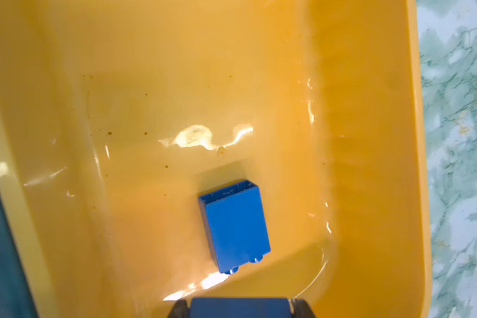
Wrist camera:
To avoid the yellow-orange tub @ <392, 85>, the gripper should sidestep left.
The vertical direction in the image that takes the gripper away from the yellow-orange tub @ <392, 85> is down.
